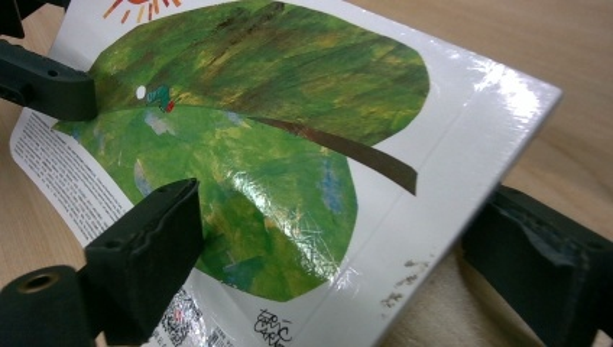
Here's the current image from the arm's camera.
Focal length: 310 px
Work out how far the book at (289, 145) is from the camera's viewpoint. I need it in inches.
3.3
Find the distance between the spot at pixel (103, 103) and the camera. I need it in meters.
0.129
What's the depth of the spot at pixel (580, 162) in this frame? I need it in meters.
0.106
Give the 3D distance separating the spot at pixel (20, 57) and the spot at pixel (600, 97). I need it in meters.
0.212
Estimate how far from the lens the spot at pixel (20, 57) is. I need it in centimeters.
11.2
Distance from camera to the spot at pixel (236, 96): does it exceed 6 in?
no
